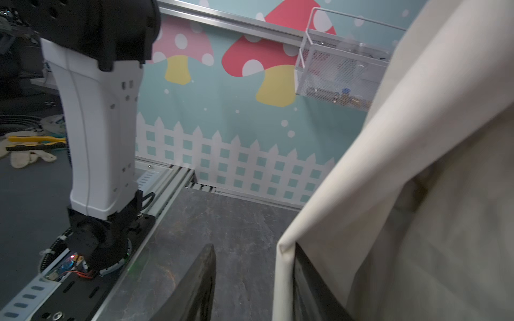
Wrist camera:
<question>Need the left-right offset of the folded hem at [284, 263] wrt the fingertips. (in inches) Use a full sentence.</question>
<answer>Lining my fingers up with the folded hem at [284, 263] takes a sideways move of 0.5 inches to the right.</answer>
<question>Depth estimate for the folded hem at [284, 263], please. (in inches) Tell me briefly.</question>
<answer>The folded hem at [284, 263] sits 3.2 inches from the camera.</answer>
